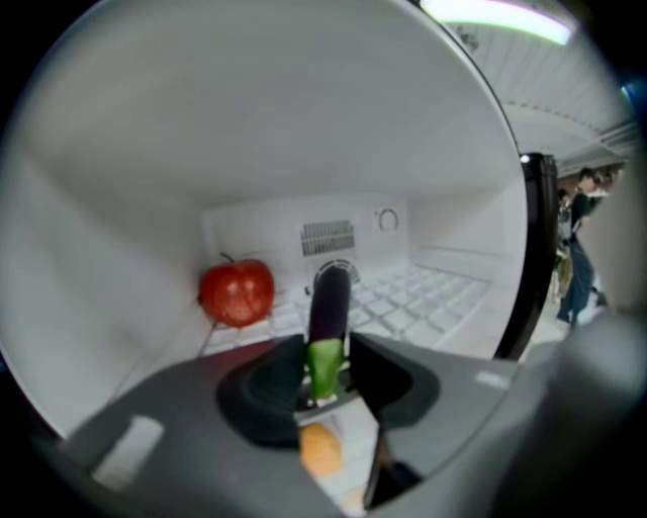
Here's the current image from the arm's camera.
**Does the spot at pixel (430, 153) appear closer to the camera than the apple at (237, 292) in this picture?**
yes

**Does the fridge shelf at (424, 298) appear closer to the camera than the spot at pixel (275, 161) in this picture?**
no

**Does the spot at pixel (335, 359) appear closer to the camera than the spot at pixel (240, 325) in this picture?**
yes

**Does the spot at pixel (221, 204) appear closer to the camera than the spot at pixel (223, 160) in this picture?**
no

**How far does the camera sit from the spot at pixel (258, 289)?**
0.143m from the camera.

